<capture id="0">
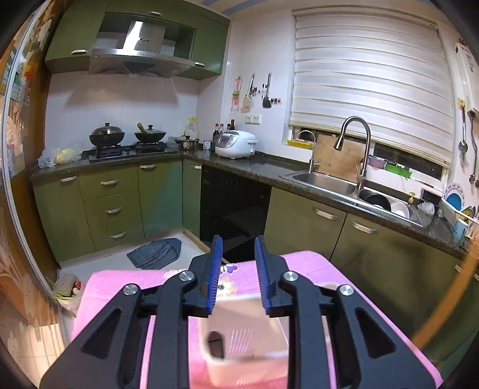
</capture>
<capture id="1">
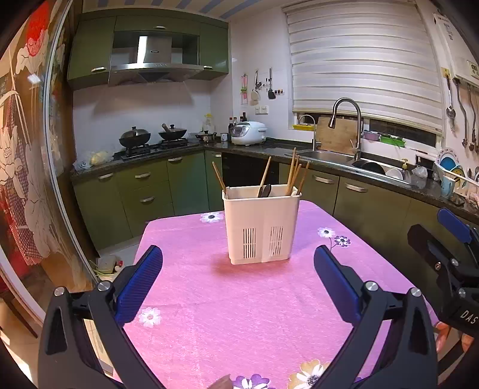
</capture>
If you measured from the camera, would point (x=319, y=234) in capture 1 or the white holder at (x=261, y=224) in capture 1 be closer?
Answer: the white holder at (x=261, y=224) in capture 1
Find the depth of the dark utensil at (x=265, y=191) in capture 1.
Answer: 343 millimeters
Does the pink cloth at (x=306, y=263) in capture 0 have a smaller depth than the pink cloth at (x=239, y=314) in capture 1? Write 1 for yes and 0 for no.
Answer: 0
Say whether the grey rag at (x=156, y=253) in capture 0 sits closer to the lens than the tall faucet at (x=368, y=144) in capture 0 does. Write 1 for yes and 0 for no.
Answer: 0
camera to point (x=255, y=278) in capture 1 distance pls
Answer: 341 millimeters
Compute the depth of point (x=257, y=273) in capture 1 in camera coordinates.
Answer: 355 millimeters
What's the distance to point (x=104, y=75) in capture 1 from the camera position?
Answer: 1075 millimeters
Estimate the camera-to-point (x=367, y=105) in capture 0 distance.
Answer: 968 millimeters
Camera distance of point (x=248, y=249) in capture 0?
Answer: 1158 millimeters
